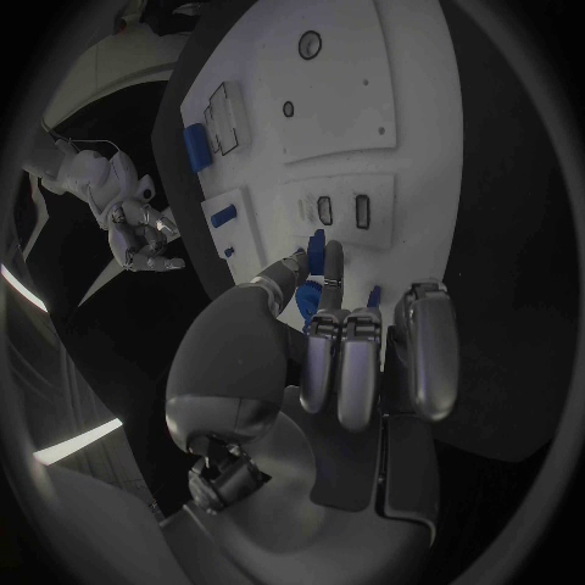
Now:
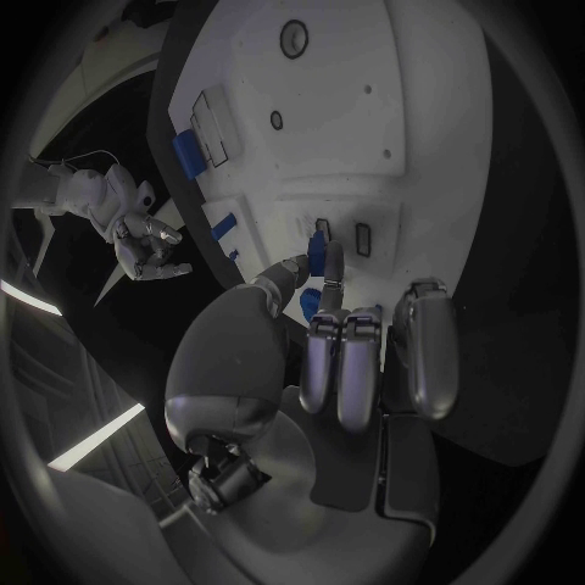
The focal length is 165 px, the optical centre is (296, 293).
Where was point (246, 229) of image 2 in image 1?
[246, 221]
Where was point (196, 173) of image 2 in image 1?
[200, 167]
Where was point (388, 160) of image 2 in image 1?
[382, 136]
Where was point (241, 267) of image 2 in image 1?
[234, 267]
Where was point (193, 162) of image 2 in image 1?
[200, 154]
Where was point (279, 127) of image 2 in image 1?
[290, 115]
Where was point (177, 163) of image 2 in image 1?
[179, 164]
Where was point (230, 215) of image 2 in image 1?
[231, 206]
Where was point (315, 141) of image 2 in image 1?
[321, 125]
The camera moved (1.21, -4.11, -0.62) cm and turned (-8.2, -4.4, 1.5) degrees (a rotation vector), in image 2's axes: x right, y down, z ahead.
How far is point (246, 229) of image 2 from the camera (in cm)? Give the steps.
Same point in image 1: (246, 221)
Lens distortion: too large to triangulate
Depth by eye ≈ 21.8 cm
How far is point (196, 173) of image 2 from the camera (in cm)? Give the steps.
Same point in image 1: (200, 167)
Lens distortion: too large to triangulate
Depth by eye ≈ 19.4 cm
